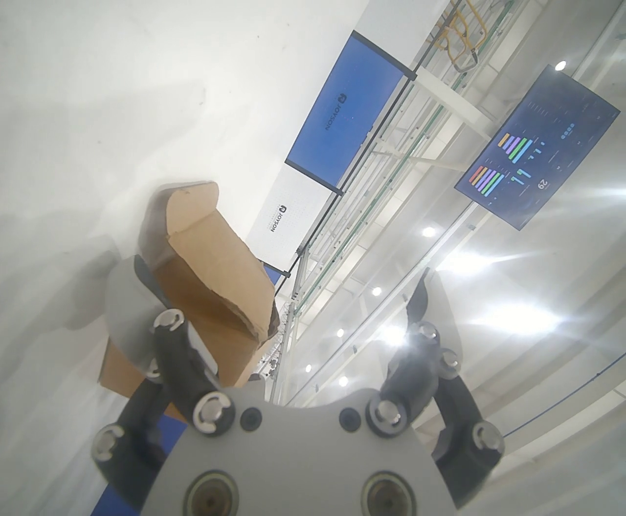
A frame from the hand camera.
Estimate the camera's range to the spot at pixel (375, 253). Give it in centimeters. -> 514.9 centimeters
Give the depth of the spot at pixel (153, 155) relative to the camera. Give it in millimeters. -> 88 millimeters
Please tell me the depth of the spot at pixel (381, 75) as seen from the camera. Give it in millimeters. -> 2631 millimeters
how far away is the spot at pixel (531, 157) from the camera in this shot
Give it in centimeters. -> 254.8 centimeters
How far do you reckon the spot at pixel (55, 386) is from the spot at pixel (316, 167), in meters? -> 3.154 meters
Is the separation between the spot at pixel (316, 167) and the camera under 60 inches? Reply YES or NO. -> NO
